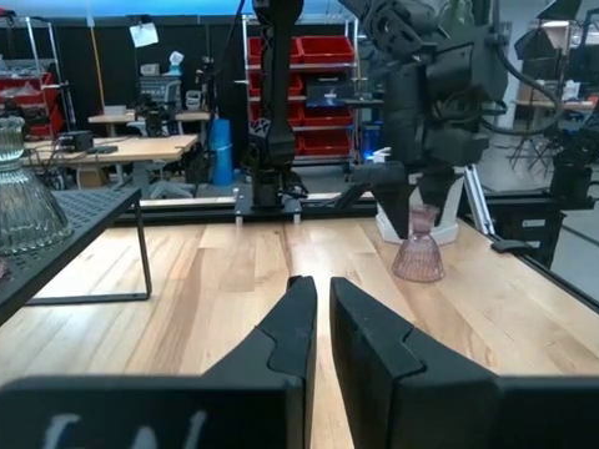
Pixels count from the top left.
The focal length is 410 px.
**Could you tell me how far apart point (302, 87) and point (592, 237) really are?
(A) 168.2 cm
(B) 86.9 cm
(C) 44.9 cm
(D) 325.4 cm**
(D)

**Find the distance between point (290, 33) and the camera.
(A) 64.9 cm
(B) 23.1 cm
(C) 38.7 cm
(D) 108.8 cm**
(A)

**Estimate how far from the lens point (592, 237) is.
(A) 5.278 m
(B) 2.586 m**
(B)

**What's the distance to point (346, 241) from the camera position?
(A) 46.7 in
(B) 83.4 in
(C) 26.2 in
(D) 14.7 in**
(C)

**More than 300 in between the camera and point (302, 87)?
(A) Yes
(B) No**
(B)

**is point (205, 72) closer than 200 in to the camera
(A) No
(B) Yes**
(B)

